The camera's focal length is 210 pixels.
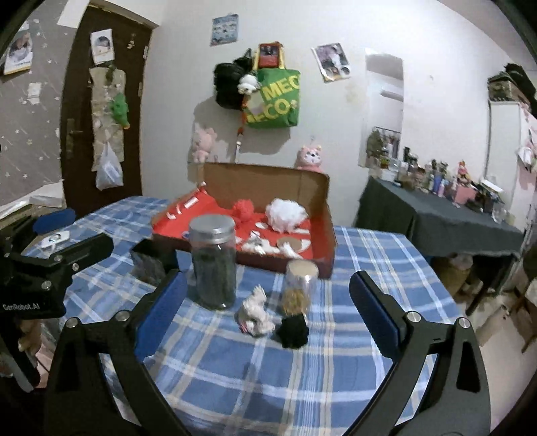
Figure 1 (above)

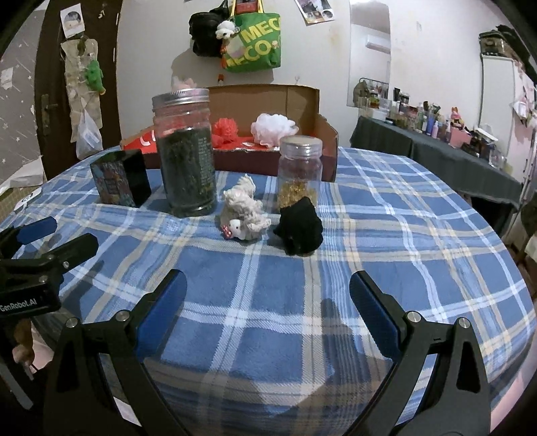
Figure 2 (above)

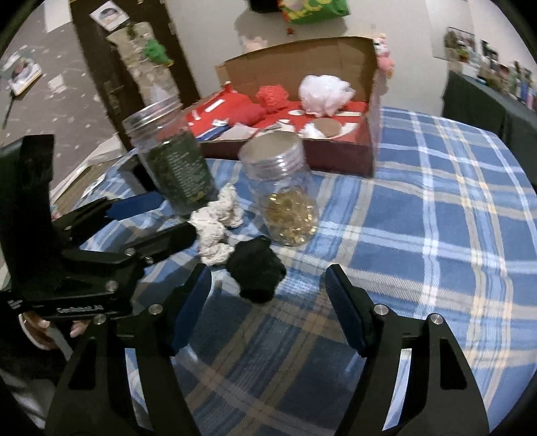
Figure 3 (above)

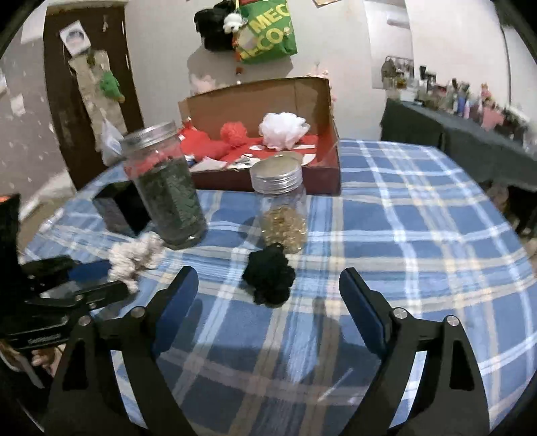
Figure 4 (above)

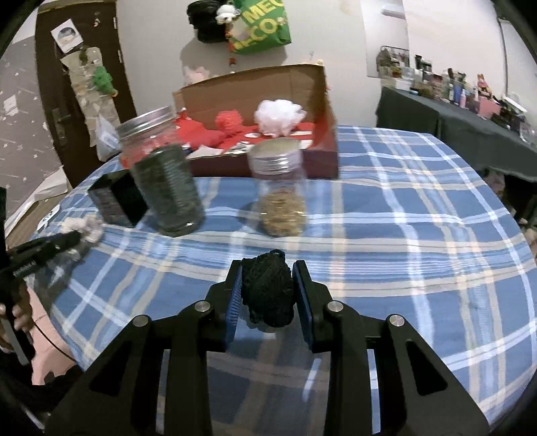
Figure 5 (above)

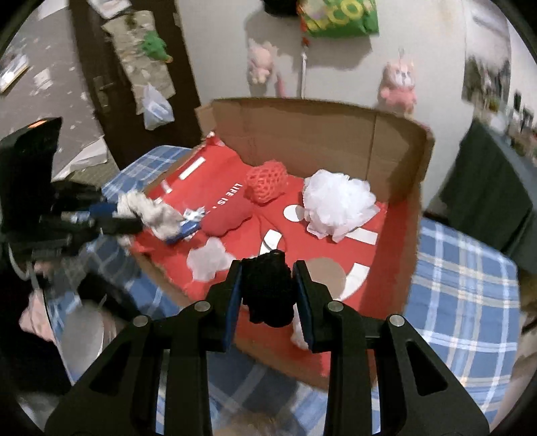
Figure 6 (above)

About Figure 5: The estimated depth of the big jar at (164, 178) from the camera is 0.17 metres.
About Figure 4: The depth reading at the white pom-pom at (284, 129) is 0.37 metres.
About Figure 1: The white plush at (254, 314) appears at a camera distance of 0.23 metres.
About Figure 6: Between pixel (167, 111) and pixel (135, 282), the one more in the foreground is pixel (135, 282).
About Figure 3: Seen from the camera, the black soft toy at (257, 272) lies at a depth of 0.12 metres.
